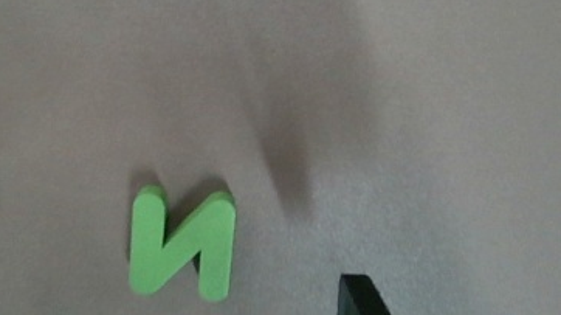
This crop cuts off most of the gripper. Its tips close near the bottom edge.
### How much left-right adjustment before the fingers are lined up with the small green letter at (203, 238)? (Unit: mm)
11 mm to the right

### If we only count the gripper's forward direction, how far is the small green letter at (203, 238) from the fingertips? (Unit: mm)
11 mm

